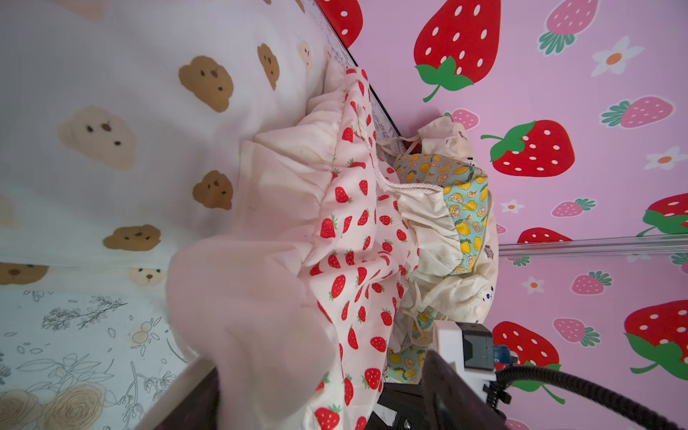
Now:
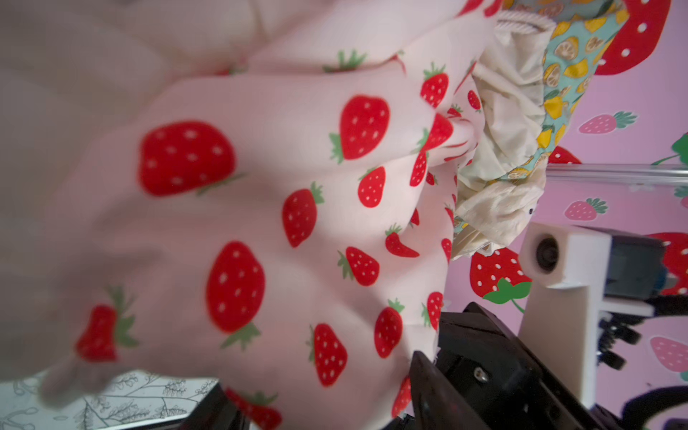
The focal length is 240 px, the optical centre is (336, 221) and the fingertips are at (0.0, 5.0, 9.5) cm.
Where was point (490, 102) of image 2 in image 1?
[417, 232]
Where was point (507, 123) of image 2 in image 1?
[432, 242]
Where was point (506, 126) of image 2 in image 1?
[432, 244]
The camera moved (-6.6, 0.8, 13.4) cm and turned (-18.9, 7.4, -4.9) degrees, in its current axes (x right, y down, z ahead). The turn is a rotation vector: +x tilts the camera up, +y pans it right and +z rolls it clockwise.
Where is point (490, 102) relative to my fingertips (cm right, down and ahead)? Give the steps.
Same point in image 1: (417, 232)
Lens distortion: small
With the camera's turn undone = (417, 232) rotated by (18.9, -7.4, 4.9) degrees = (388, 158)
Shift in x = 388 − 490 = -102 px
Pixels from centre = 388 − 336 = 52 px
Depth = (focal length × move right − pixels from centre × move ahead) ÷ shift = (240 × (-6.6) − 52 × 13.4) ÷ (-102) = (-1584 − 696.8) ÷ (-102) = -2280.8 ÷ (-102) = 22.4 cm
Right of the camera ≈ 14.4 cm
Down from the camera ≈ -10.4 cm
Offset = (right, down, depth) − fingertips = (14.4, -10.4, 22.4) − (0.0, 5.0, 9.5) = (14.4, -15.4, 12.9) cm
Would closing now pinch that exact spot? no
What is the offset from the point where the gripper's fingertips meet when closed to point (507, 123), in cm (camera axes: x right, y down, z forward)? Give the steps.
Same point in image 1: (432, 242)
Lens distortion: small
With the camera's turn undone = (432, 242) rotated by (18.9, -7.4, 4.9) degrees = (400, 169)
Shift in x = 400 − 507 = -107 px
Pixels from centre = 400 − 336 = 64 px
Depth = (focal length × move right − pixels from centre × move ahead) ÷ shift = (240 × (-6.6) − 64 × 13.4) ÷ (-107) = (-1584 − 857.6) ÷ (-107) = -2441.6 ÷ (-107) = 22.8 cm
Right of the camera ≈ 16.3 cm
Down from the camera ≈ -8.8 cm
Offset = (right, down, depth) − fingertips = (16.3, -8.8, 22.8) − (0.0, 5.0, 9.5) = (16.3, -13.8, 13.3) cm
Would closing now pinch that exact spot? no
